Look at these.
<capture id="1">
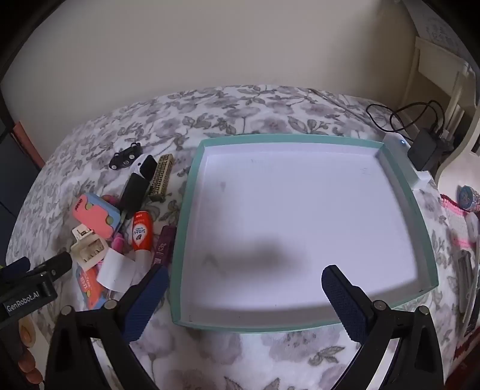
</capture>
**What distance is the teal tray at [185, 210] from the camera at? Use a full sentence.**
In camera coordinates, the teal tray at [185, 210] has a depth of 19 cm.

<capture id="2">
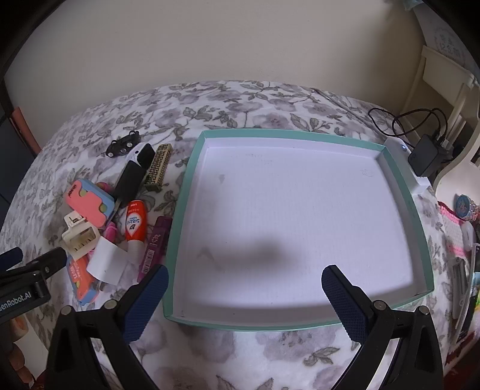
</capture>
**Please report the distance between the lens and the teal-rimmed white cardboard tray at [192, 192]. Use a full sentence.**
From where the picture was taken, the teal-rimmed white cardboard tray at [192, 192] is about 21 cm away.

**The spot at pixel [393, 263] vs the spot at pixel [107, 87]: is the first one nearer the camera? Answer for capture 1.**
Yep

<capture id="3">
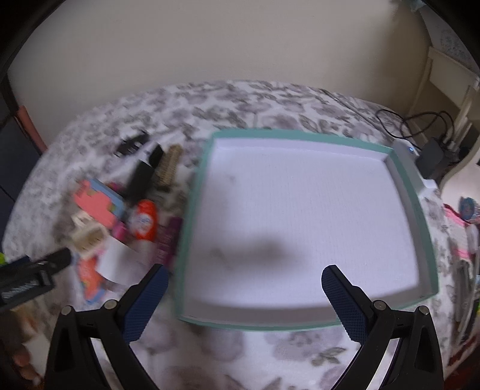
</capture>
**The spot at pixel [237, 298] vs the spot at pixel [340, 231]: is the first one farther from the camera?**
Nope

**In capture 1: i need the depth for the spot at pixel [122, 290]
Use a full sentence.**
The camera is separated from the spot at pixel [122, 290] by 16 cm.

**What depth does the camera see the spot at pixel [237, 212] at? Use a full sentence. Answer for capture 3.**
The spot at pixel [237, 212] sits 20 cm from the camera.

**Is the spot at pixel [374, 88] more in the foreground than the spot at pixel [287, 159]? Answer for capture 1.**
Nope

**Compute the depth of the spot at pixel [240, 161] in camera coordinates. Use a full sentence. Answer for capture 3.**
The spot at pixel [240, 161] has a depth from the camera of 24 cm.

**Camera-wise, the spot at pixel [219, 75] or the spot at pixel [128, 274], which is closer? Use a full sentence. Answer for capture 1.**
For the spot at pixel [219, 75] versus the spot at pixel [128, 274], closer to the camera is the spot at pixel [128, 274].

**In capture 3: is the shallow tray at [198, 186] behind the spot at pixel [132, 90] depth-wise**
Nope

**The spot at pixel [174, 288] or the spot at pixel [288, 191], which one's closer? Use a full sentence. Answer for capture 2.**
Between the spot at pixel [288, 191] and the spot at pixel [174, 288], the one that comes first in depth is the spot at pixel [174, 288].

